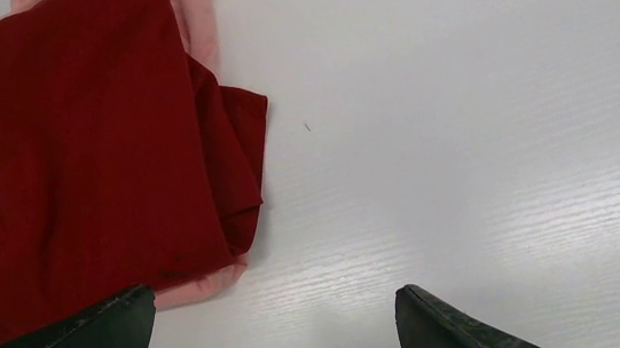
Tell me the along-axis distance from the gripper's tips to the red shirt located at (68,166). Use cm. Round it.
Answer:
Approx. 14 centimeters.
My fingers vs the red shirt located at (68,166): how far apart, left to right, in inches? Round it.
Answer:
Left 5 inches.
